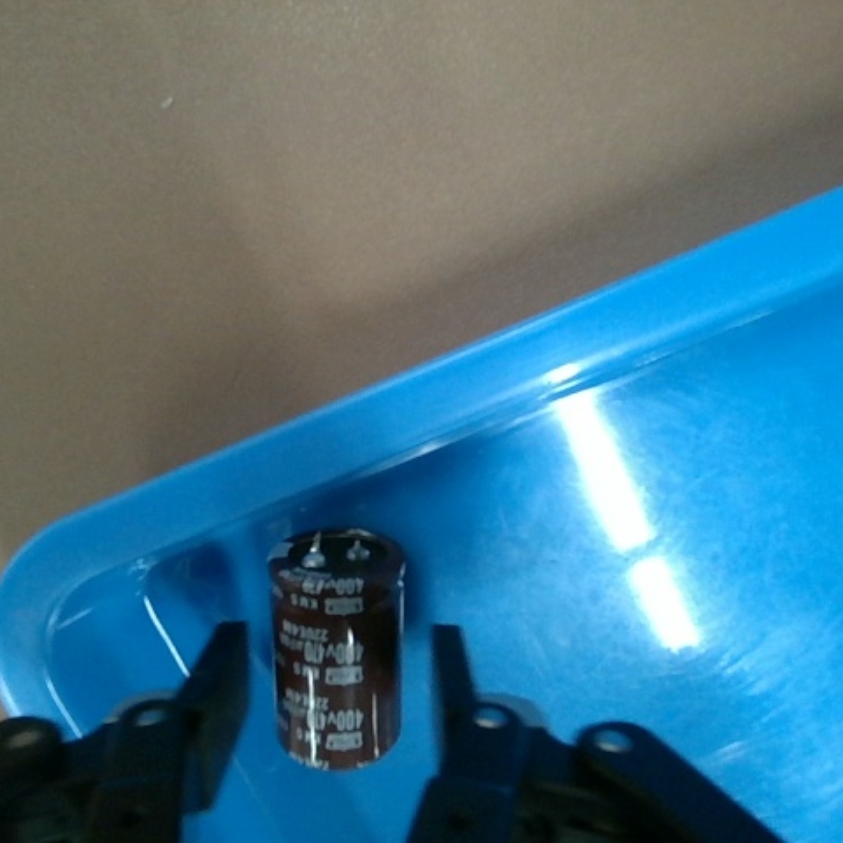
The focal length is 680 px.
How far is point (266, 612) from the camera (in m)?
0.168
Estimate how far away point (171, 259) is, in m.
0.150
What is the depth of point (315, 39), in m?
0.137
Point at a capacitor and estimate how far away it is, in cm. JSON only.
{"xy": [338, 654], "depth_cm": 13.5}
